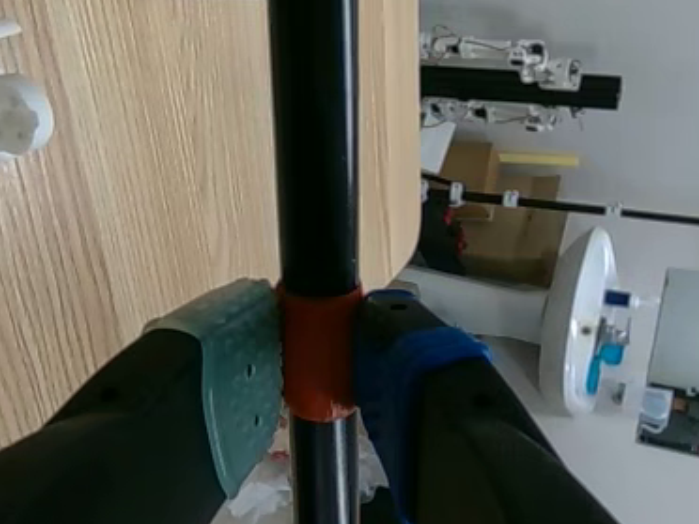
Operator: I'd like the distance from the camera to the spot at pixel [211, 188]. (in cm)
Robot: 41.4 centimetres
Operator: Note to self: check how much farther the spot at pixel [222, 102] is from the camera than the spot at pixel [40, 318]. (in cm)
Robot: 9.1 centimetres
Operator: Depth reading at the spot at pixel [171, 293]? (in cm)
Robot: 39.9 centimetres
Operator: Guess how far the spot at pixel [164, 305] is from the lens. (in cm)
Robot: 39.4 centimetres
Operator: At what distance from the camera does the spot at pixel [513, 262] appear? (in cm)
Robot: 243.8 centimetres
